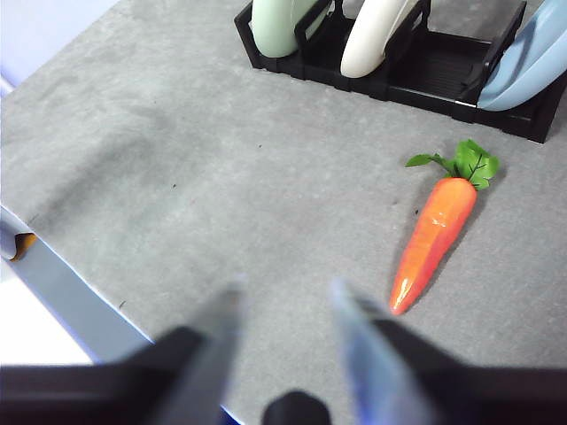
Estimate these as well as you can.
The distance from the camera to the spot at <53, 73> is 30.1in.
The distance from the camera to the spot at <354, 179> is 17.7in.
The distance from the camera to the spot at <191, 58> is 26.3in.
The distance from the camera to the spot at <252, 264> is 16.8in.
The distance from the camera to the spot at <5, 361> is 17.8in.
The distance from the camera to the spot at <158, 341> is 3.5in.
